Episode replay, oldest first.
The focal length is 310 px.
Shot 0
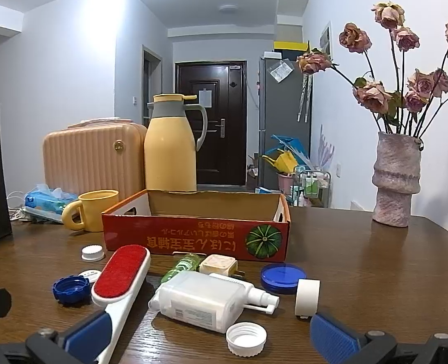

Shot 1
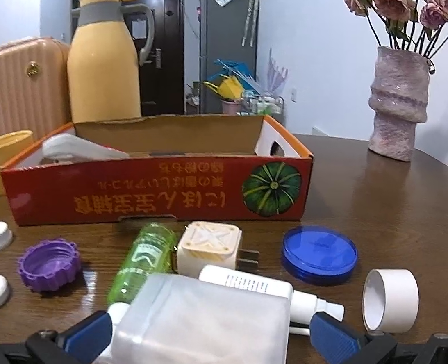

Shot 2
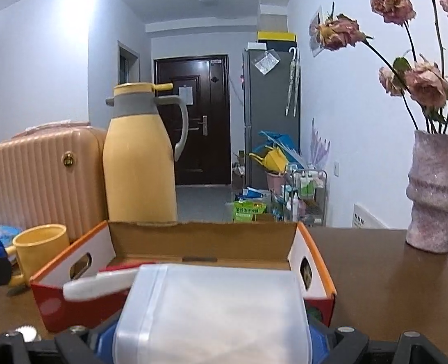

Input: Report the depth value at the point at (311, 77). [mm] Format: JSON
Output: {"value_mm": 2479}
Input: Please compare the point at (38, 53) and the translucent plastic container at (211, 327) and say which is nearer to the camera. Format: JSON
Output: {"value": "translucent plastic container at (211, 327)"}
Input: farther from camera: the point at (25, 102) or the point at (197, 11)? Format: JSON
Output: {"value": "point at (197, 11)"}
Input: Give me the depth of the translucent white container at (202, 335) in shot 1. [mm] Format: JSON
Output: {"value_mm": 130}
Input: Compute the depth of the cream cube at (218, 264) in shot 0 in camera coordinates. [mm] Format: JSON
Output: {"value_mm": 407}
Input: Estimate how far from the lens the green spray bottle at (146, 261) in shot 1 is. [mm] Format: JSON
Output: {"value_mm": 197}
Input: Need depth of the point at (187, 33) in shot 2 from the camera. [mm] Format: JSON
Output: {"value_mm": 4465}
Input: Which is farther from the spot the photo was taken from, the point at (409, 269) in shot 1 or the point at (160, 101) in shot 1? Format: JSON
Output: {"value": "point at (160, 101) in shot 1"}
